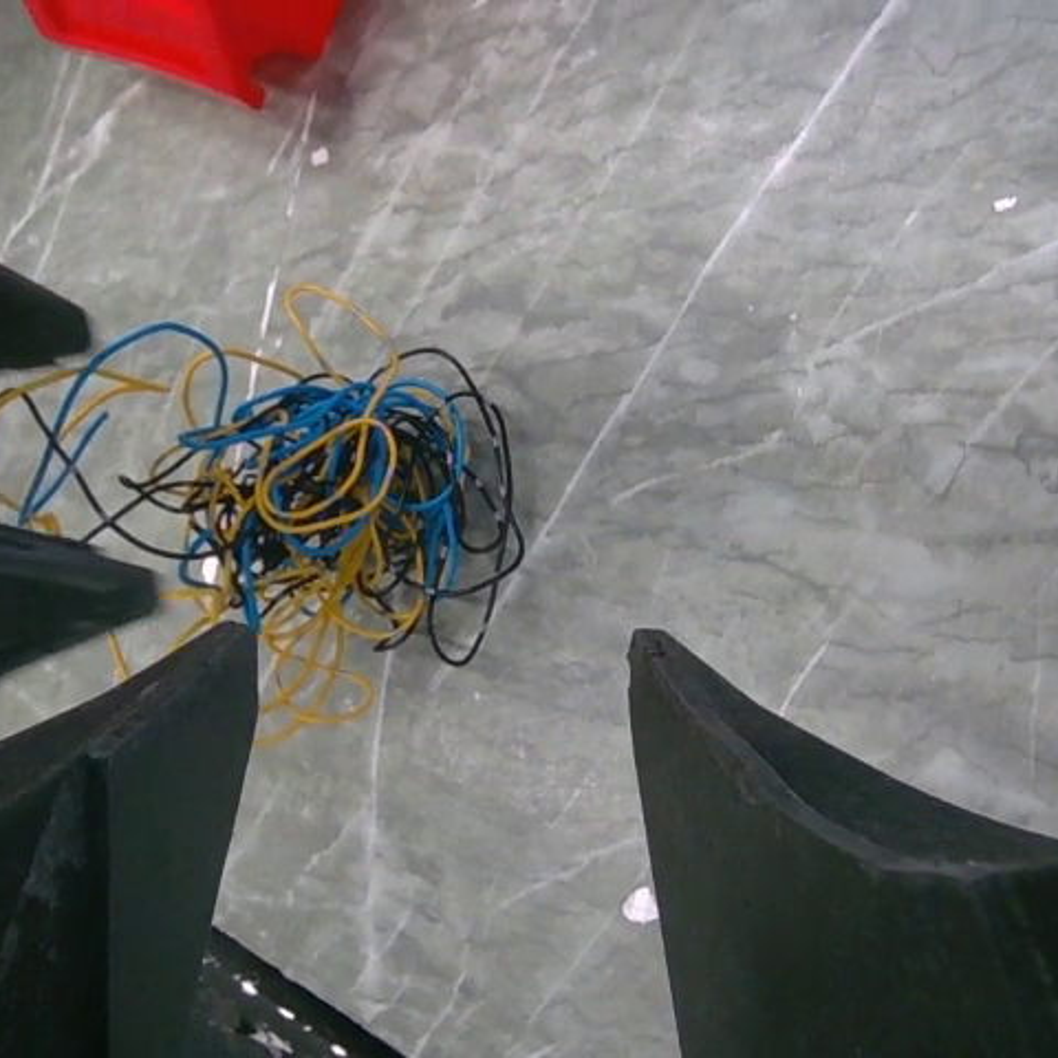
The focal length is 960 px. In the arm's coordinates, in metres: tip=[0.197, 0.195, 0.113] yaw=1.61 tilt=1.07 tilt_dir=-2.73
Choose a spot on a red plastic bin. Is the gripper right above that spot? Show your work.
Red plastic bin: pixel (228, 45)
Spot straight below the gripper: (690, 632)
Error right in the picture ≈ -0.117 m
Error up in the picture ≈ 0.170 m
Picture right, in the arm's axes = (cos(yaw), sin(yaw)) = (cos(1.61), sin(1.61)) = (-0.039, 0.999)
Picture up, in the arm's axes = (-sin(yaw), cos(yaw)) = (-0.999, -0.039)
Move = error right × picture right + error up × picture up = -0.117 × (-0.039, 0.999) + 0.170 × (-0.999, -0.039) = (-0.165, -0.124) m
Goal = tip + move = (0.197, 0.195) + (-0.165, -0.124) = (0.032, 0.071) m
Distance to move = √((-0.165)² + (-0.124)²) = 0.206 m
Lined up (within 0.02 m)? 0.206 ≥ 0.02, so no
